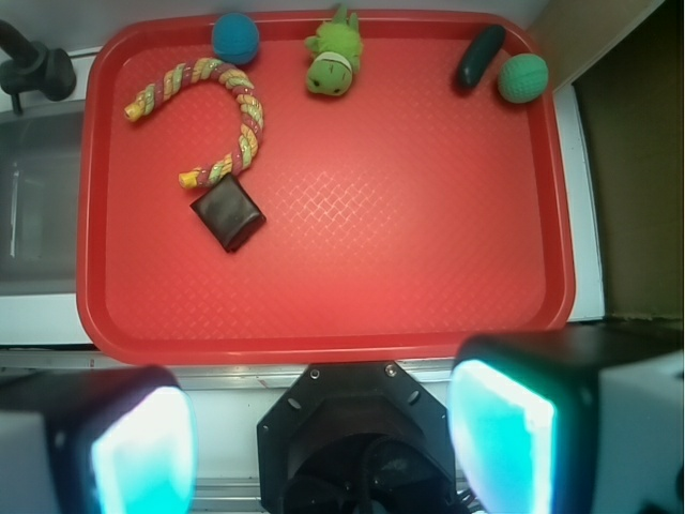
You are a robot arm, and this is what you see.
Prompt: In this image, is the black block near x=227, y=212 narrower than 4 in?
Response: yes

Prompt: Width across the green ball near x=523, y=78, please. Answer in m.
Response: 0.042 m

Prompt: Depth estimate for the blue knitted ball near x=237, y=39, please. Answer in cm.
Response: 28.2 cm

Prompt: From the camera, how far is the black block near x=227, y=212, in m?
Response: 0.285 m

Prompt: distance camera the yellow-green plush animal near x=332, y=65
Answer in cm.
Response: 28.4 cm

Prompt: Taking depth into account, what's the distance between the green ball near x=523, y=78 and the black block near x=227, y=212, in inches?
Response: 10.7 in

